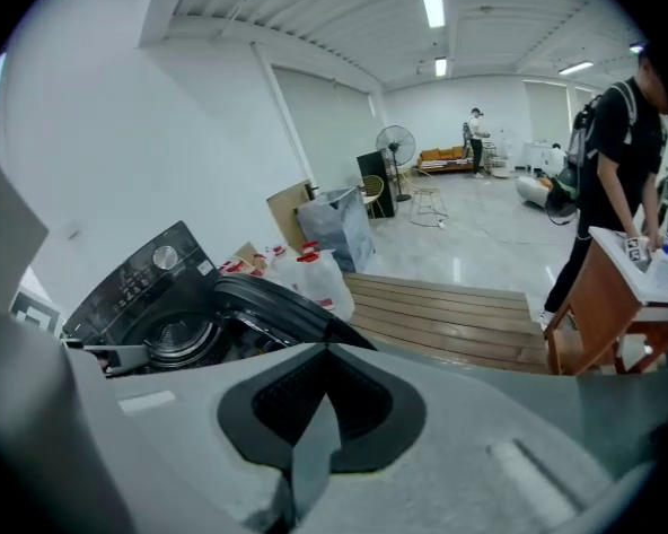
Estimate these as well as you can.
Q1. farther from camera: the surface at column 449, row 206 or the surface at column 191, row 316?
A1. the surface at column 449, row 206

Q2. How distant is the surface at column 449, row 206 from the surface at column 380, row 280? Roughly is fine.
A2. 208 centimeters

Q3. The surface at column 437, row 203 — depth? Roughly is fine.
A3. 254 centimeters

